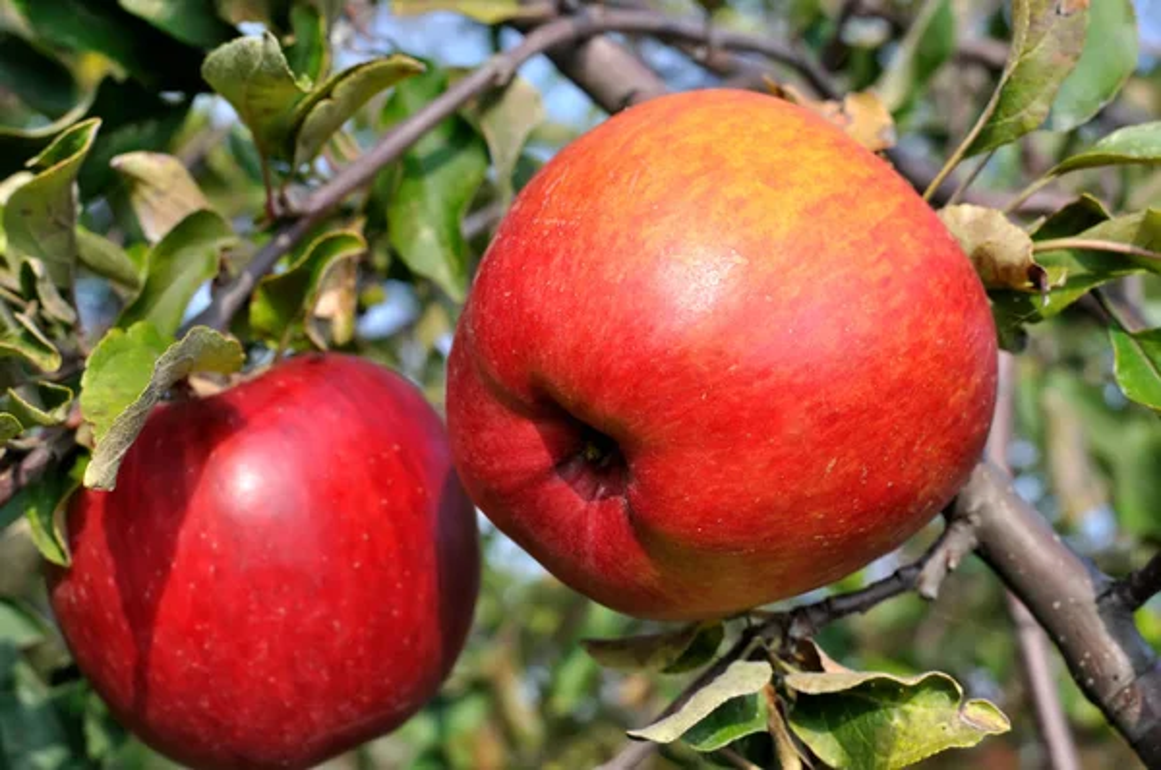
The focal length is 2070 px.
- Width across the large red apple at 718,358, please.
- Probably around 0.078m.
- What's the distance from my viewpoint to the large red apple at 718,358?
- I'd estimate 0.288m.
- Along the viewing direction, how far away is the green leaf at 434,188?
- The green leaf at 434,188 sits about 0.408m away.
